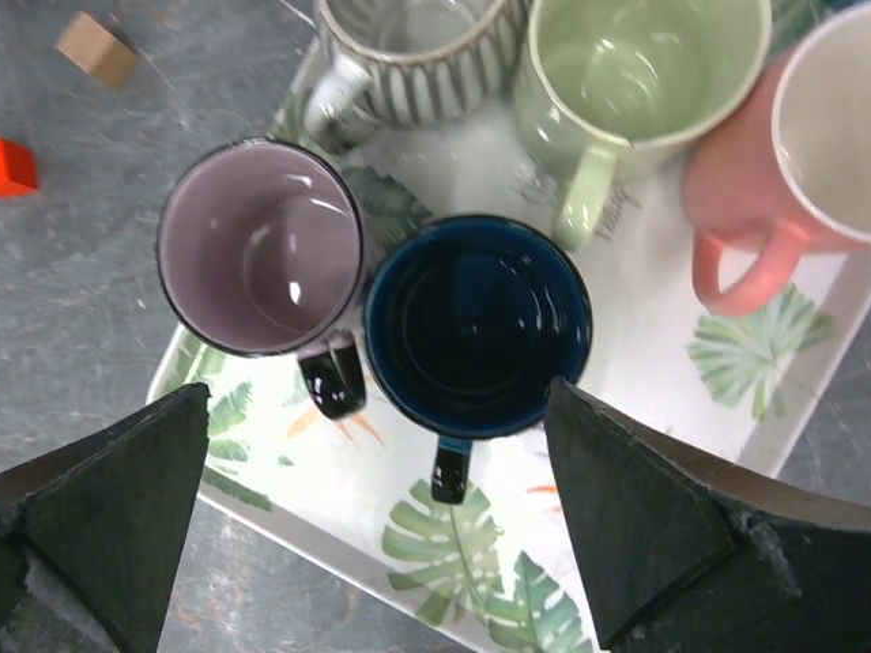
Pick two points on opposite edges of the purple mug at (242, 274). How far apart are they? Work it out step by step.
Real span ~ 8.8 cm
Edges: (159, 269), (367, 283)
Span in pixels = sqrt((367 - 159)**2 + (283 - 269)**2) = 208 px
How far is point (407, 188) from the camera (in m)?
0.317
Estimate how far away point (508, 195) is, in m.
0.311
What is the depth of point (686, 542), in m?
0.080
